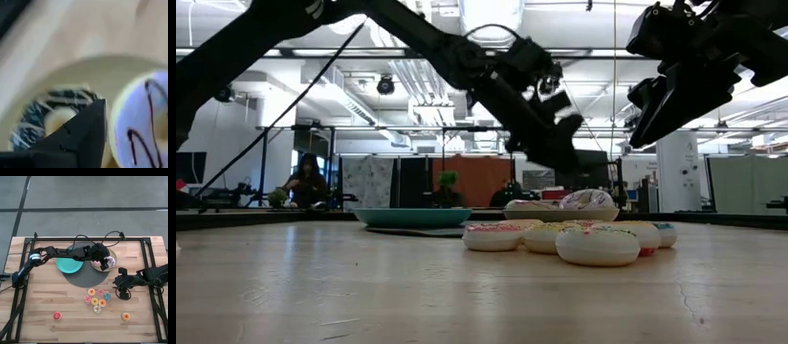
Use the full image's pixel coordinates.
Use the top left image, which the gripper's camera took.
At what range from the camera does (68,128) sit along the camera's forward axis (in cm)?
7.6

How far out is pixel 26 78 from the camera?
24.5 cm

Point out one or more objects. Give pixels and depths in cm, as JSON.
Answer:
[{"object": "beige plate", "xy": [90, 73], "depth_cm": 19.3}]

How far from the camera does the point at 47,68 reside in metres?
0.245

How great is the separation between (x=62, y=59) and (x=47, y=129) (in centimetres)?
9.4

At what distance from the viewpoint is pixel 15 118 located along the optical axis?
0.190 m

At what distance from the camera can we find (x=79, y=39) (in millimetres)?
256

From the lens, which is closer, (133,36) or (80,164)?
(80,164)

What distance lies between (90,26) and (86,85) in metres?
0.105

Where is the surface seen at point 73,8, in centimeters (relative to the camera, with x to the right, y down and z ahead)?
(-1.3, -9.9, 28.4)

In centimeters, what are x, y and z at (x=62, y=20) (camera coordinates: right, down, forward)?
(-2.6, -7.9, 27.7)

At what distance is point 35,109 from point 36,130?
0.017m

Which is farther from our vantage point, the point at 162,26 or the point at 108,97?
the point at 162,26

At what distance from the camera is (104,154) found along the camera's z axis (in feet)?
0.519

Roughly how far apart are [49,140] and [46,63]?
18.8 centimetres

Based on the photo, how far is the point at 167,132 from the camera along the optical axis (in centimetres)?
14.3

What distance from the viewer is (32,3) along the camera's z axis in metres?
0.304

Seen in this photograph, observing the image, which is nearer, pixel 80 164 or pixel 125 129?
pixel 80 164
